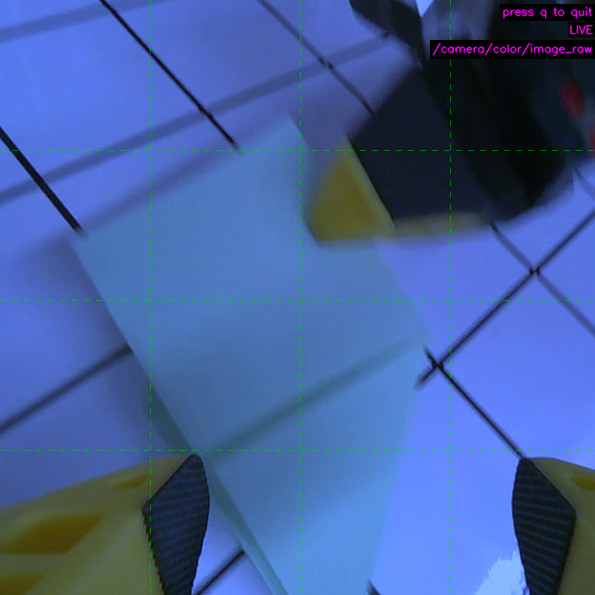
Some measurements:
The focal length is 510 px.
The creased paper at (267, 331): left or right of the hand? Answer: left
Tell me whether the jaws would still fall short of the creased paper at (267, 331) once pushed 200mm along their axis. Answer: no
